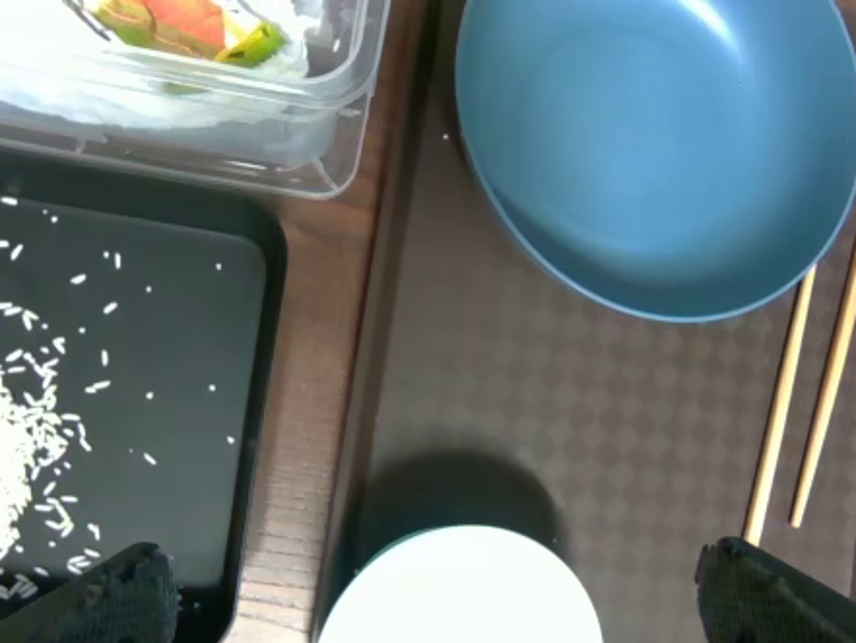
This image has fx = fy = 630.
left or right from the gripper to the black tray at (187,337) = Left.
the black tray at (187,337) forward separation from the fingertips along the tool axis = 182 mm.
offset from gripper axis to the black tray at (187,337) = 108 mm left; 45 mm down.
